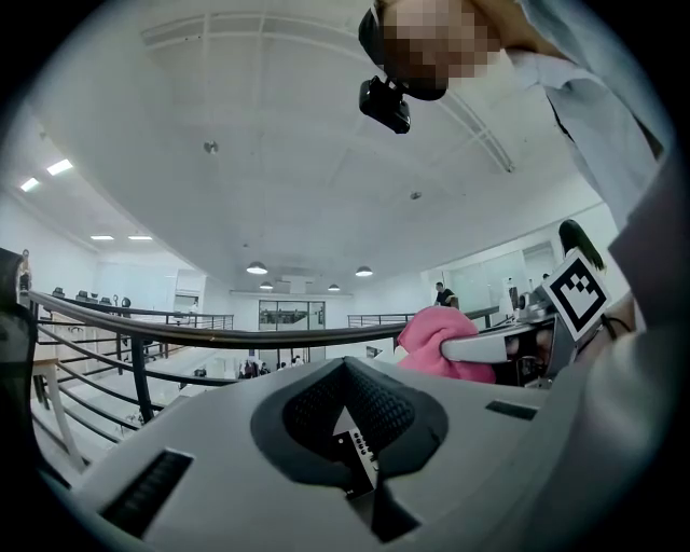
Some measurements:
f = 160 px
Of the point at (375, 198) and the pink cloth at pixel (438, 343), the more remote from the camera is the point at (375, 198).
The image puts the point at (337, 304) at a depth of 7.07 meters.
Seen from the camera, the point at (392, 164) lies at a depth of 2.56 meters.
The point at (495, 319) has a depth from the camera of 3.79 meters.
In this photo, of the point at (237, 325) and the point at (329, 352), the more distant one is the point at (329, 352).
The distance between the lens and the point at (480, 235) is 3.04 meters.
